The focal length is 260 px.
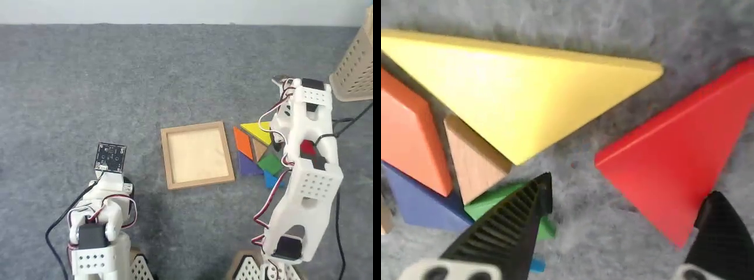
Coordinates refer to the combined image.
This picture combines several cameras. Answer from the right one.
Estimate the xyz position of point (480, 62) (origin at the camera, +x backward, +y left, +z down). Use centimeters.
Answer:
(-9.4, 3.0, -2.6)

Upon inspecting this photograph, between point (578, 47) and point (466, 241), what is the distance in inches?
2.89

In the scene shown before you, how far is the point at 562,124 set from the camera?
10.6cm

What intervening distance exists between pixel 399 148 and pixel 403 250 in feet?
0.32

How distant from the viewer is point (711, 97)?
0.301ft

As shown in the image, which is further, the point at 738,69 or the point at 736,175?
the point at 736,175

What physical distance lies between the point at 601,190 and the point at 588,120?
0.04 m

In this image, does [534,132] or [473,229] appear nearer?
[473,229]

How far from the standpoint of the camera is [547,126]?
0.352 feet

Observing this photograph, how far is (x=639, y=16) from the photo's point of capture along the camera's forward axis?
0.08 meters

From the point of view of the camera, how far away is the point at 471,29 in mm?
90

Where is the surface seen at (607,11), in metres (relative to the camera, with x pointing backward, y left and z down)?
(-0.083, -0.014, -0.039)

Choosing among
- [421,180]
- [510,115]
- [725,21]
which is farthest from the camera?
[421,180]

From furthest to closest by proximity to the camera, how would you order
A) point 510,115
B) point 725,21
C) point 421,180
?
point 421,180, point 510,115, point 725,21

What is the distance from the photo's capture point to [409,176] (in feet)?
0.44

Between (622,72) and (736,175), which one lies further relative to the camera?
(736,175)

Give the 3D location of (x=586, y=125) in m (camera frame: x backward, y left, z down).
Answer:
(-0.110, -0.009, -0.005)

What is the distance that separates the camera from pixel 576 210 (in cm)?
13.9

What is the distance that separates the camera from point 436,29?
0.09 meters

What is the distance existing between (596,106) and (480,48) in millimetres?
46

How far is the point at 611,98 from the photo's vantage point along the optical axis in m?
0.10

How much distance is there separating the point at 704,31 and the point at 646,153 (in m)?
0.05

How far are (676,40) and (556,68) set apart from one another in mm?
40
